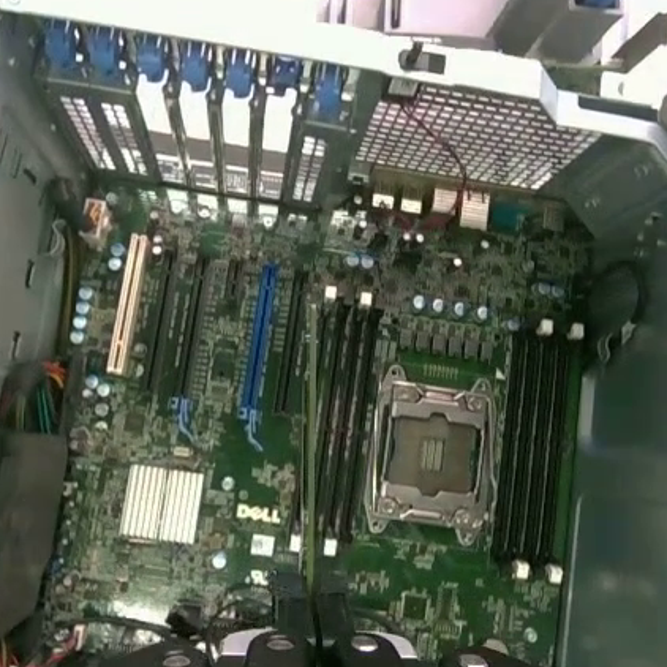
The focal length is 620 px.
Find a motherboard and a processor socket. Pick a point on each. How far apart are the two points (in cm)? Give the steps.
Motherboard: at (448, 331), depth ≈ 39.6 cm
Processor socket: at (430, 454), depth ≈ 38.3 cm
Difference across the image ≈ 7.8 cm
Depth difference = 39.6 − 38.3 = 1.3 cm
Straight-line distance = √(difference across the image² + depth difference²) = √(7.8² + 1.3²) = 7.9 cm
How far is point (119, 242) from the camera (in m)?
0.390
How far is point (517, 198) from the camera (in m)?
0.380
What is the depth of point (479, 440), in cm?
38.6
